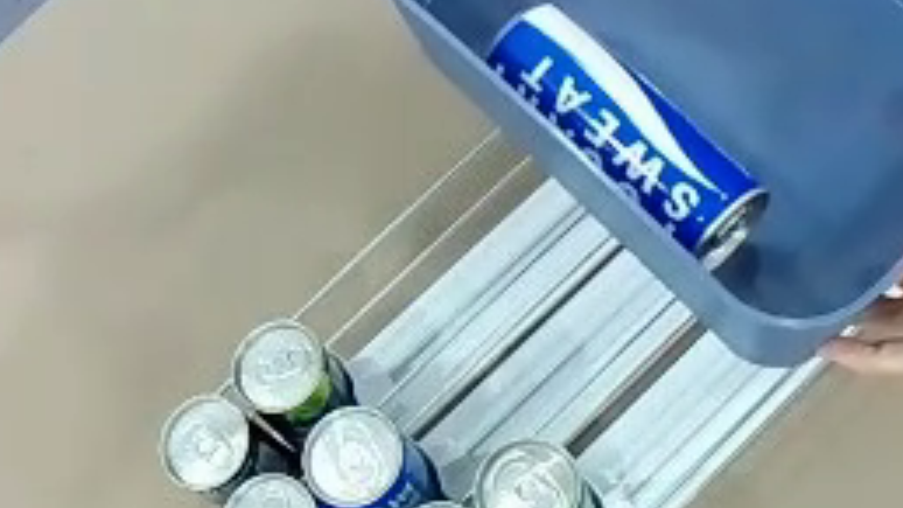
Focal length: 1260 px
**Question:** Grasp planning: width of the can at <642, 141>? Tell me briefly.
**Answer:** 1.5 inches, roughly.

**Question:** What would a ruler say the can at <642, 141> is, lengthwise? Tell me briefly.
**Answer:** About 5.4 inches.

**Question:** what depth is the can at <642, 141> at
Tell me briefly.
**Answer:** It's roughly 20.2 inches from the lens.

